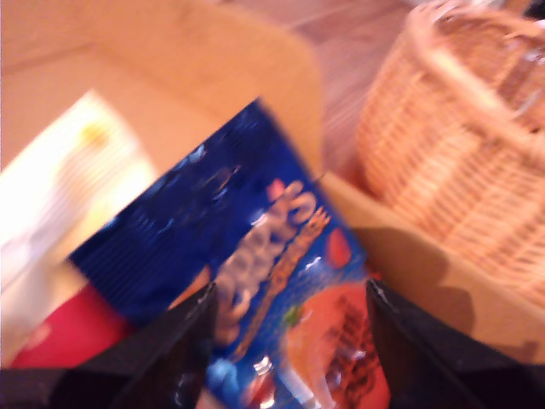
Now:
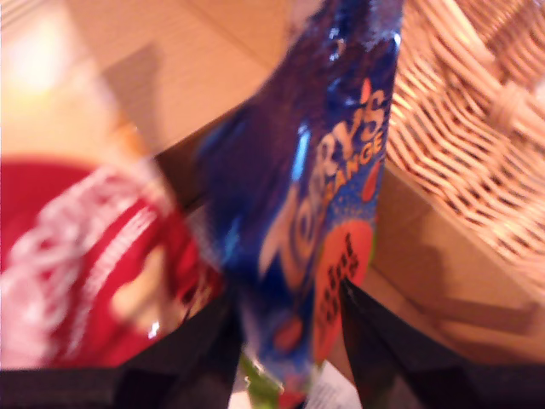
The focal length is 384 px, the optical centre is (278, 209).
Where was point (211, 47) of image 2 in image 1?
hidden
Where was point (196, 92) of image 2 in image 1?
hidden
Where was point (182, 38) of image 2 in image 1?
hidden
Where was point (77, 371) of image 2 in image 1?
on the gripper
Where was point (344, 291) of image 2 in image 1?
on the gripper
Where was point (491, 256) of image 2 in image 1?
out of view
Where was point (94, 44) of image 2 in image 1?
hidden
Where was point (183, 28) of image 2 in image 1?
hidden
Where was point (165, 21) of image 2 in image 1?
hidden
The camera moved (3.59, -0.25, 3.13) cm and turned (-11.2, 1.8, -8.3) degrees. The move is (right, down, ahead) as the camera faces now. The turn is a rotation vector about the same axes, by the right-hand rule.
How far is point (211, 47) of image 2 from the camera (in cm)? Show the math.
In image 1: hidden, so can't triangulate
Estimated depth ≈ 18.2 cm
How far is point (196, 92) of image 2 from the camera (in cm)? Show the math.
In image 1: hidden, so can't triangulate
Estimated depth ≈ 16.5 cm
